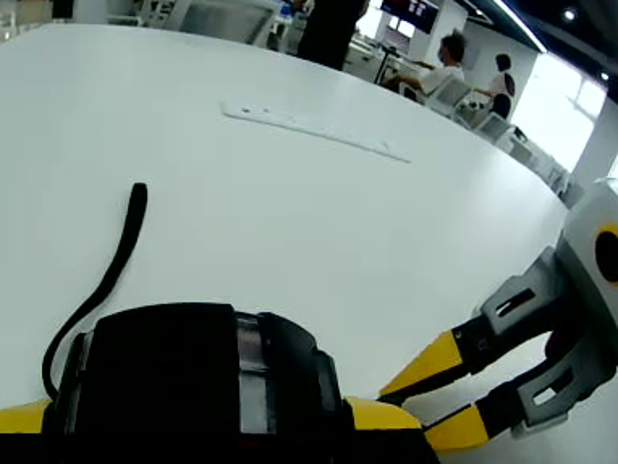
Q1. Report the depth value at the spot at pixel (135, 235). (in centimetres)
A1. The spot at pixel (135, 235) sits about 19.4 cm away.

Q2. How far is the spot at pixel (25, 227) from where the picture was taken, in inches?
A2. Roughly 6.3 in.

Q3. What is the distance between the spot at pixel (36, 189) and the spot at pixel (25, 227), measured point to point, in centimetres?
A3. roughly 4.1 cm

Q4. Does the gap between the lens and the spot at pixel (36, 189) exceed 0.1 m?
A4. Yes.

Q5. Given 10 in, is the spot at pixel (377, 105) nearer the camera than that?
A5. No.

